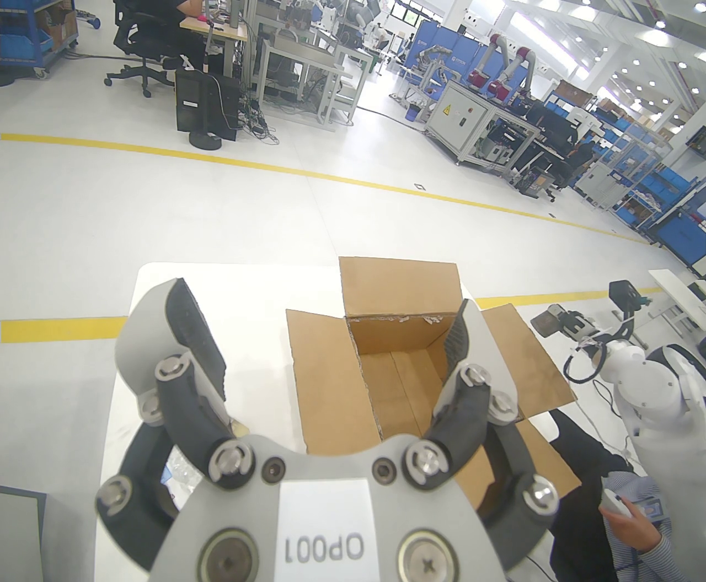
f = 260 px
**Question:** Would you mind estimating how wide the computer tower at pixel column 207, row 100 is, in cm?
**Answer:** 47.4 cm.

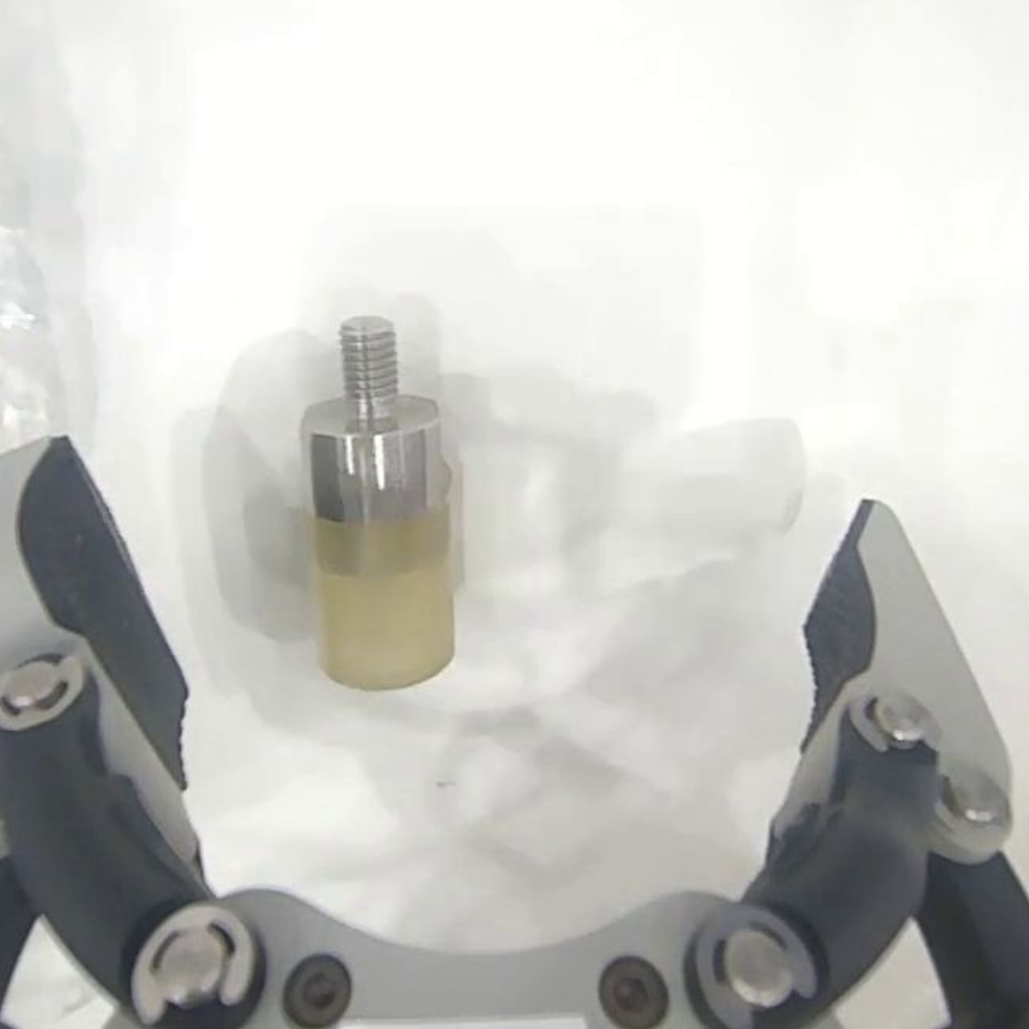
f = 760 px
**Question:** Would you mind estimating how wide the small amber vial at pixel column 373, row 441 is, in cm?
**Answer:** 2.3 cm.

